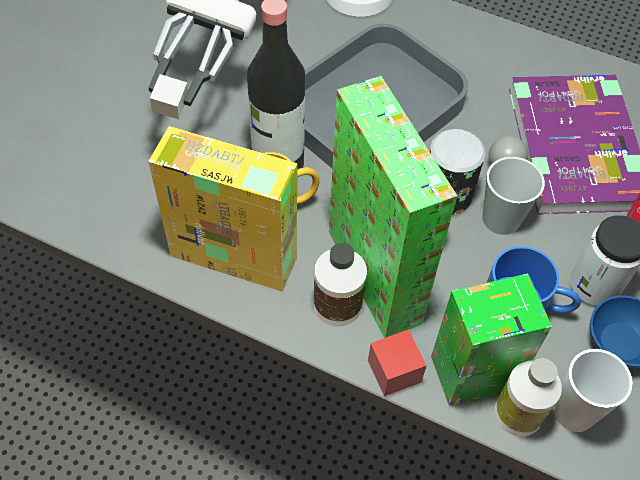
Please tell me the depth of the spot at x=37, y=232 as seen from the camera.
Answer: Depth: 4 feet.
Tell me how far into the scene the bottle @ x=277, y=90 sits, measured from the camera.
Answer: 4 feet or so.
Give me the range from the camera to the can @ x=459, y=163.
Answer: The camera is 4 feet from the can @ x=459, y=163.
How far is the spot at x=469, y=0 to the cube @ x=396, y=362?
Answer: Approximately 5 feet.
